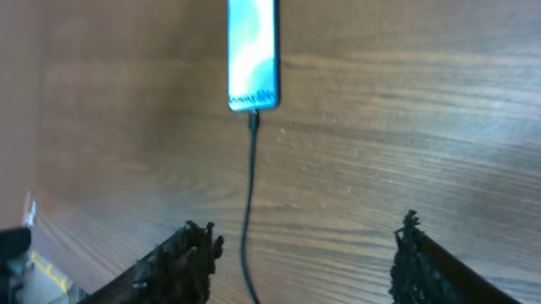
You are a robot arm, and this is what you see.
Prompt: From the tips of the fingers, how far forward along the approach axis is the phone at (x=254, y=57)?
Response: 30.4 cm

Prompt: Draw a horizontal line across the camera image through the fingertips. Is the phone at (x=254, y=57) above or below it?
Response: above

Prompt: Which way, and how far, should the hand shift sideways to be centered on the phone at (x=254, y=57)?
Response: 6.5 cm to the left

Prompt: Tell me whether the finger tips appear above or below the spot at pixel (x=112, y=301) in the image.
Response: above

